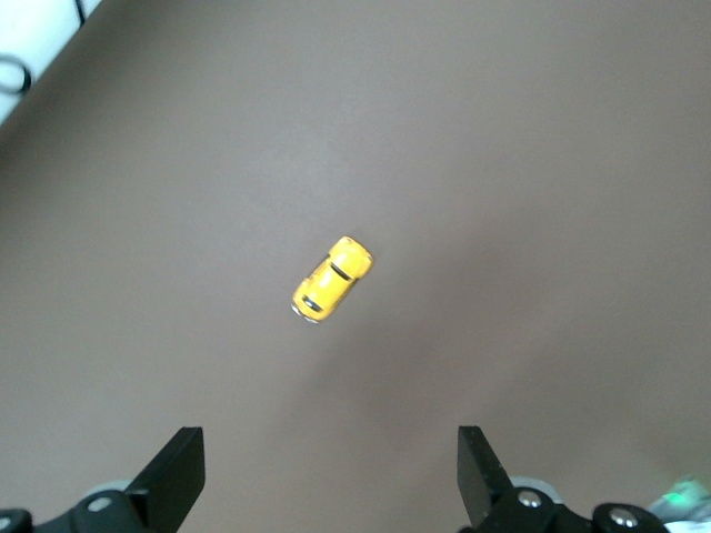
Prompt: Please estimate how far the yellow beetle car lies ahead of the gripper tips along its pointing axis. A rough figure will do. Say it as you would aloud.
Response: thirty-three centimetres

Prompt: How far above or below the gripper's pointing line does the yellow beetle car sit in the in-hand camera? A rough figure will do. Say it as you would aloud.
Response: four centimetres up

